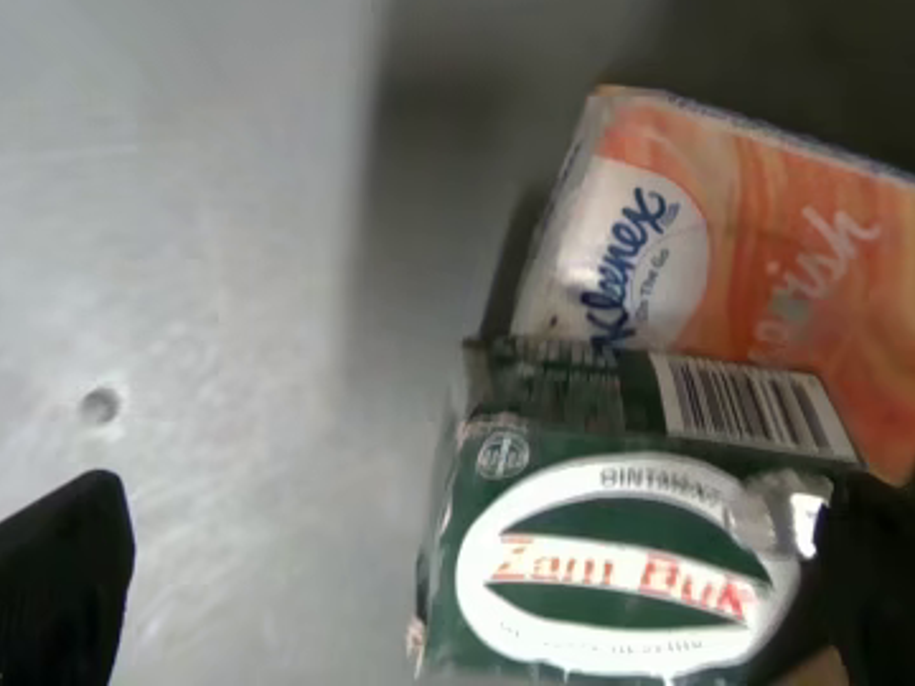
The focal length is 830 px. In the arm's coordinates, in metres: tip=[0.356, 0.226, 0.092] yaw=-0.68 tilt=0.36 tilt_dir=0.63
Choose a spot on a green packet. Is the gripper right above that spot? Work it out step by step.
Green packet: at (634, 468)
Spot straight below the gripper: (443, 426)
Gap right in the image ≈ 0.029 m
Gap up in the image ≈ -0.005 m
Image right, in the arm's axes = (cos(yaw), sin(yaw)) = (cos(-0.68), sin(-0.68)) = (0.778, -0.629)
Image up, in the arm's axes = (-sin(yaw), cos(yaw)) = (0.629, 0.778)
Move = gap right × image right + gap up × image up = 0.029 × (0.778, -0.629) + (-0.005) × (0.629, 0.778) = (0.019, -0.022) m
Goal = tip + move = (0.356, 0.226) + (0.019, -0.022) = (0.375, 0.204) m
Length of the move = √(0.019² + (-0.022)²) = 0.029 m
Lined up (within 0.02 m)? 0.029 ≥ 0.02, so no
